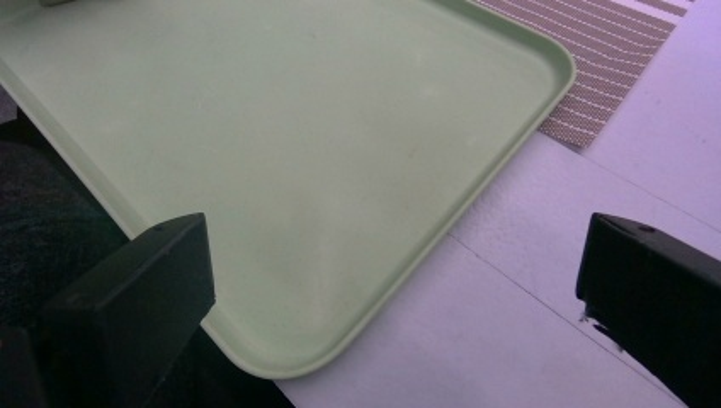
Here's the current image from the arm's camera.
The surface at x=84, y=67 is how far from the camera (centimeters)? 26.4 cm from the camera.
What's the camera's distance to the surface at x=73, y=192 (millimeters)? I'd estimate 217 mm.
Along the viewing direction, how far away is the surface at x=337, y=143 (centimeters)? Looks like 22.0 cm.
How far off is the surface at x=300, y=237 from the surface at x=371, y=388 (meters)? 0.079 m or so.
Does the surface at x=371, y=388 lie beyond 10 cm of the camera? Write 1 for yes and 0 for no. 1
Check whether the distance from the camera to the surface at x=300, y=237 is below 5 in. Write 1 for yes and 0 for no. 0
